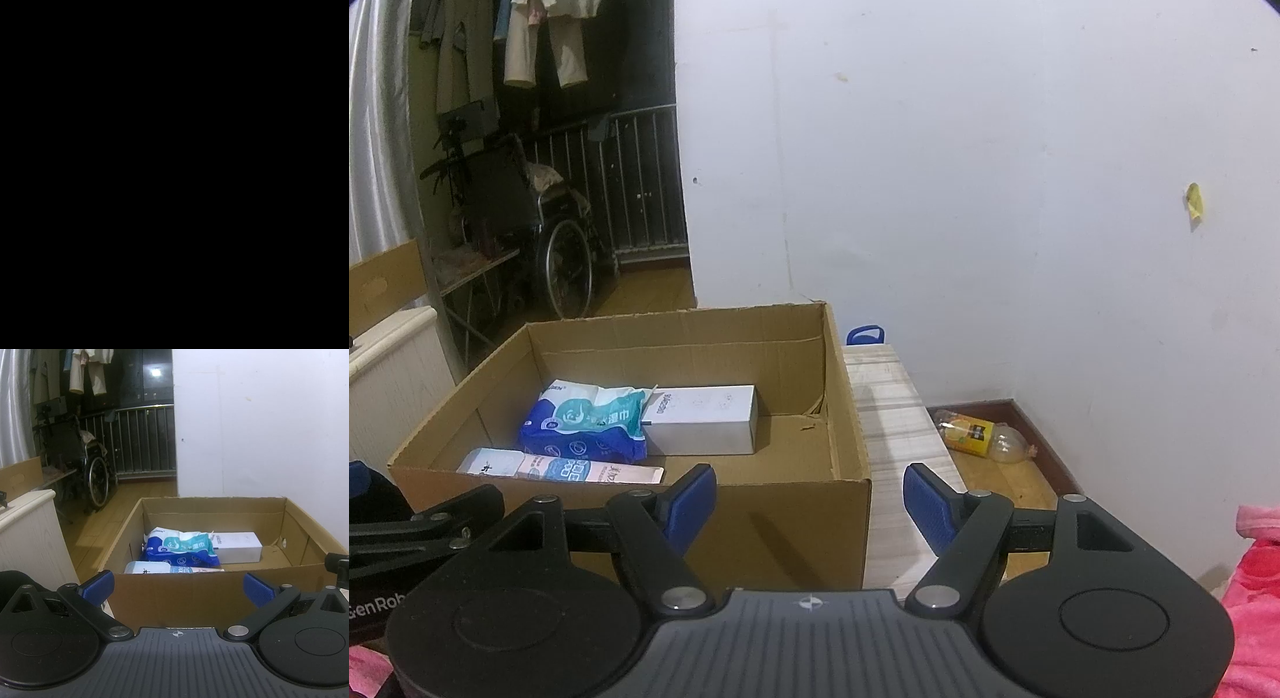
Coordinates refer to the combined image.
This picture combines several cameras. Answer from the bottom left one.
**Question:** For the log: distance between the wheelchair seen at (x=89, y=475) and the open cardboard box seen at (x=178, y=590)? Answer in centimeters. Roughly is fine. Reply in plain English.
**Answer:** The Euclidean distance from the wheelchair seen at (x=89, y=475) to the open cardboard box seen at (x=178, y=590) measures 166 centimeters.

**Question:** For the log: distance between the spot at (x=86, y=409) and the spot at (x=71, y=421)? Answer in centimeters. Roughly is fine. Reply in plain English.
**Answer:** The Euclidean distance from the spot at (x=86, y=409) to the spot at (x=71, y=421) measures 66 centimeters.

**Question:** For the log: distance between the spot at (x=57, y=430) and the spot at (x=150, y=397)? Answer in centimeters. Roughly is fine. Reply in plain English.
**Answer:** The Euclidean distance from the spot at (x=57, y=430) to the spot at (x=150, y=397) measures 105 centimeters.

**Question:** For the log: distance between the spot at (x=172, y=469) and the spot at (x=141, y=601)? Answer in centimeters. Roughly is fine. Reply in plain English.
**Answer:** The Euclidean distance from the spot at (x=172, y=469) to the spot at (x=141, y=601) measures 220 centimeters.

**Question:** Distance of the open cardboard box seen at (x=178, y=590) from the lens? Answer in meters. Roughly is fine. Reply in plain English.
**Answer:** The depth of the open cardboard box seen at (x=178, y=590) is 0.21 meters.

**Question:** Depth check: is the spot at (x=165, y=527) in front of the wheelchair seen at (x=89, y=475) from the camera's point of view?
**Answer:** yes

